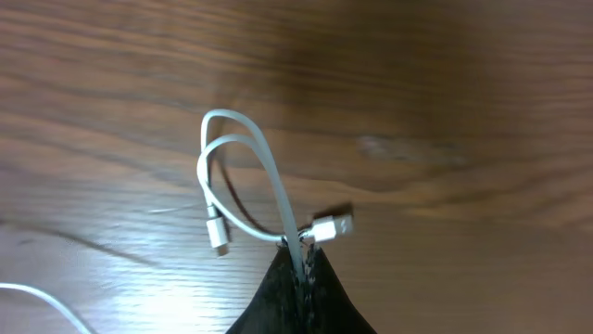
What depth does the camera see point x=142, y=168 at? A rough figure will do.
18 centimetres
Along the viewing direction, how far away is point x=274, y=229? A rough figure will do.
20 centimetres
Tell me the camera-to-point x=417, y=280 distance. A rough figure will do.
23 centimetres
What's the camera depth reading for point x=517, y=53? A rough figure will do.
22 centimetres
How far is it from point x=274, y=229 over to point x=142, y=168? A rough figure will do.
9 centimetres
